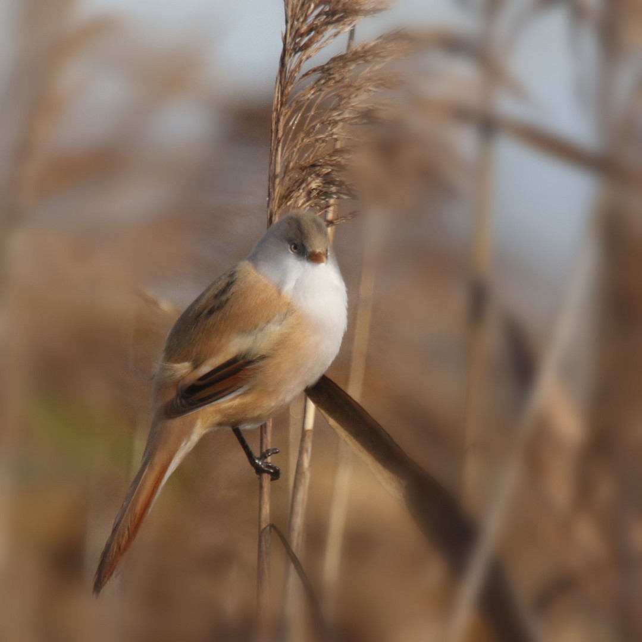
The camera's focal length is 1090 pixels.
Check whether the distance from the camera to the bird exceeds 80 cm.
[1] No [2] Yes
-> [1] No
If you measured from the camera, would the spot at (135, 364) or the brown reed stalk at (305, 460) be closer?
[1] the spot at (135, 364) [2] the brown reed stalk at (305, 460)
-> [2] the brown reed stalk at (305, 460)
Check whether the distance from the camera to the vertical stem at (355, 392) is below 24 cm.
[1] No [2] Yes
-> [1] No
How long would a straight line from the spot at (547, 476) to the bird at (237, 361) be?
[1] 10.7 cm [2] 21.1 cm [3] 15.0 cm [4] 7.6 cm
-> [1] 10.7 cm
